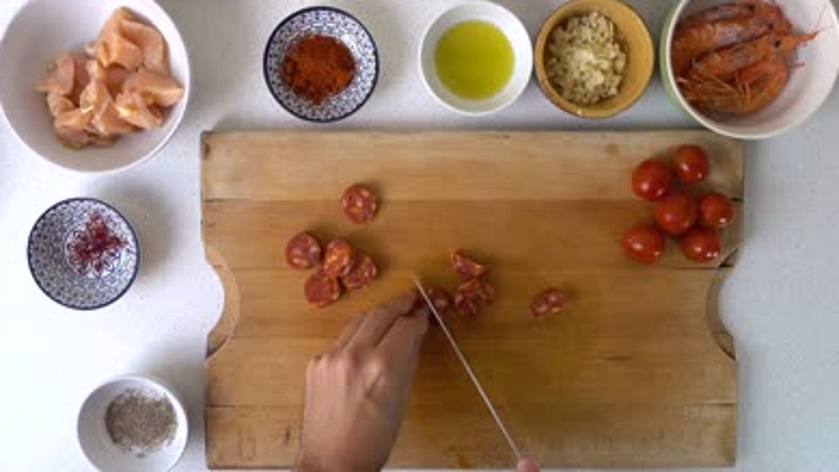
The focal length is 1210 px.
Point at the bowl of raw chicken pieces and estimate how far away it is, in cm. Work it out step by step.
Pixel: (93, 76)
Opposite edges: (29, 1), (156, 151)
Span in pixels = √((156 - 29)² + (151 - 1)²) = 197 px
True span ≈ 13.8 cm
Depth = focal length · true span / span in pixels = 1210 · 13.8 / 197 = 84.8 cm
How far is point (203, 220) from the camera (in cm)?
87.5
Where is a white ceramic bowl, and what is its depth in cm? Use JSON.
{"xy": [74, 31], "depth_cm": 86.4}
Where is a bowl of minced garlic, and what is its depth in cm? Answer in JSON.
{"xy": [594, 57], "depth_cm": 84.8}
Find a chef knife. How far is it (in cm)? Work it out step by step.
Pixel: (466, 369)
Opposite edges: (413, 276), (518, 460)
Span in pixels = √((518 - 413)² + (460 - 276)²) = 212 px
True span ≈ 15.1 cm
Depth = focal length · true span / span in pixels = 1210 · 15.1 / 212 = 86.2 cm
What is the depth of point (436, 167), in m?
0.873
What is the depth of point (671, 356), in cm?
88.3
